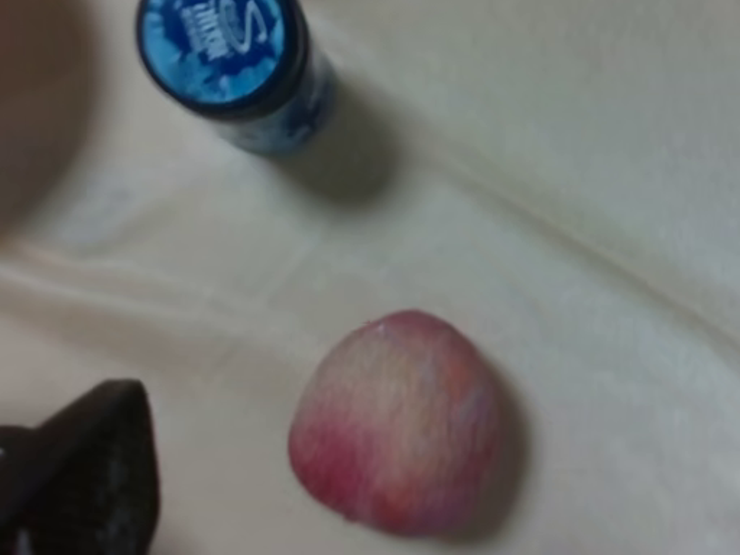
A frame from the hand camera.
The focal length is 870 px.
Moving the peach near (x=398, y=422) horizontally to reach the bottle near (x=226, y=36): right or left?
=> left
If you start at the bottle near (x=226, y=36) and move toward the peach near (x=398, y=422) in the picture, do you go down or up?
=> down
